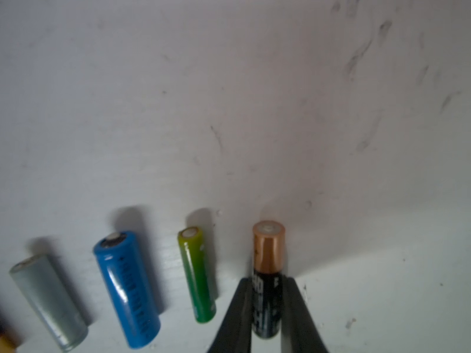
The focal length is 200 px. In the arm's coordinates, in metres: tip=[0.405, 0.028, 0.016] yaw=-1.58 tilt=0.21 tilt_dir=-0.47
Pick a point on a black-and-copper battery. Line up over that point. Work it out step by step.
Black-and-copper battery: pixel (268, 254)
Going straight down, the gripper lands at: (264, 288)
Error right in the picture ≈ 0.001 m
Error up in the picture ≈ 0.024 m
Picture right, in the arm's axes = (cos(yaw), sin(yaw)) = (cos(-1.58), sin(-1.58)) = (-0.009, -1.000)
Picture up, in the arm's axes = (-sin(yaw), cos(yaw)) = (1.000, -0.009)
Move = error right * picture right + error up * picture up = 0.001 * (-0.009, -1.000) + 0.024 * (1.000, -0.009) = (0.024, -0.001) m
Goal = tip + move = (0.405, 0.028) + (0.024, -0.001) = (0.429, 0.027) m
Distance to move = sqrt(0.024^2 + (-0.001)^2) = 0.024 m
Lined up before the move (within 0.02 m)? 0.024 >= 0.02, so no
